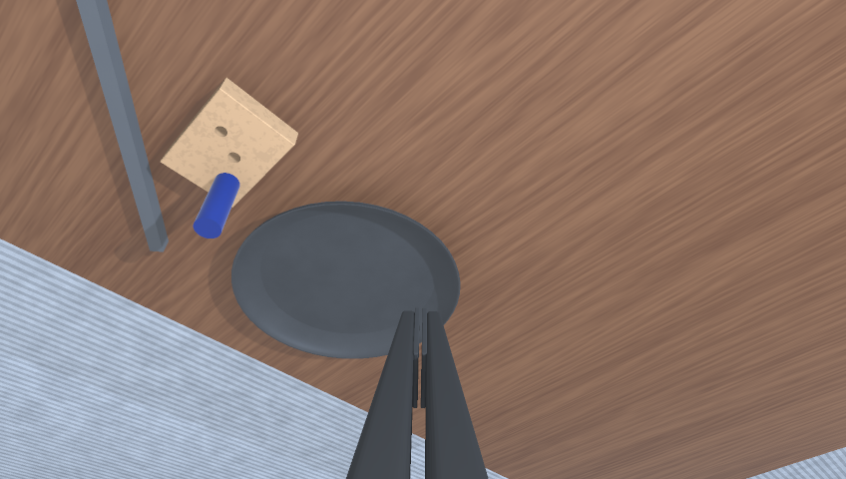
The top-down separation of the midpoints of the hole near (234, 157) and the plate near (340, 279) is 136 millimetres.
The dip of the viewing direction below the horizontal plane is 48 deg.
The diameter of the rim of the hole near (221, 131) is 7 millimetres.
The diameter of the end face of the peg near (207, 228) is 16 millimetres.
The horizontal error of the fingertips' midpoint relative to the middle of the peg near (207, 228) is 146 millimetres.
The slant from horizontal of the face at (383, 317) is 0 deg.
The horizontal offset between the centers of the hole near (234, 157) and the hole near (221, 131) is 19 millimetres.
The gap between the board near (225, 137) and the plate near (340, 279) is 21 millimetres.
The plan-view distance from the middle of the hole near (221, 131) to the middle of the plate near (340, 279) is 154 millimetres.
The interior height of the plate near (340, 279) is 14 millimetres.
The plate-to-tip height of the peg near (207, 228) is 45 millimetres.
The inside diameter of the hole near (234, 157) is 8 millimetres.
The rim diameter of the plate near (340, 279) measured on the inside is 174 millimetres.
